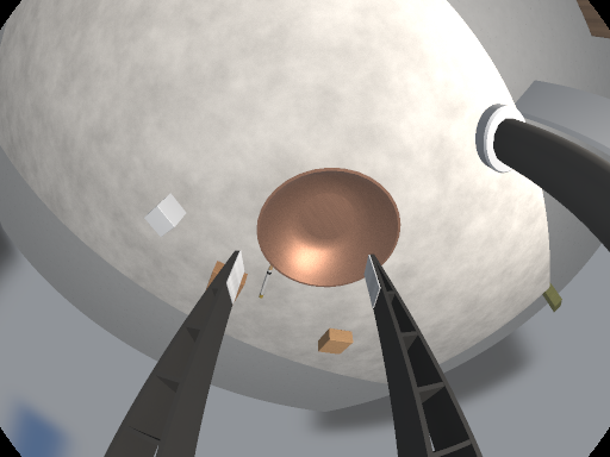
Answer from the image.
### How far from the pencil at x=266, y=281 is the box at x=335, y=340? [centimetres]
roughly 19.2 centimetres

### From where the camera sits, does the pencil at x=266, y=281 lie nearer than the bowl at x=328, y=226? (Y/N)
N

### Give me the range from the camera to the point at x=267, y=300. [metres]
roughly 0.374 metres

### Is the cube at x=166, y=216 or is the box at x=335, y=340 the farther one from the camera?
the box

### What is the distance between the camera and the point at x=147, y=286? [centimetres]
roughly 37.8 centimetres

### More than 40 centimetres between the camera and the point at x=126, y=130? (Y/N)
N

